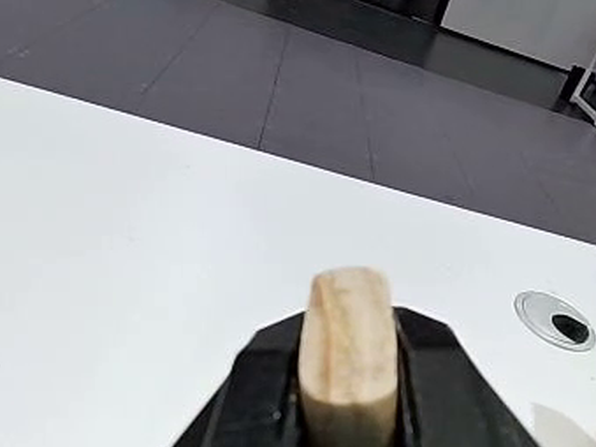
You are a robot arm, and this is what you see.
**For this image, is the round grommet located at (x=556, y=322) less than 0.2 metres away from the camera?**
Nope.

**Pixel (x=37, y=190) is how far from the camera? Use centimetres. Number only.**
34.4

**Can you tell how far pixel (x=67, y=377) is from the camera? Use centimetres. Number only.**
23.0

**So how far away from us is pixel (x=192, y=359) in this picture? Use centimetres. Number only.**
25.2

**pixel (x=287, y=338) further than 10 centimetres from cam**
Nope.

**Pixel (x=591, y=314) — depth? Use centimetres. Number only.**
37.0

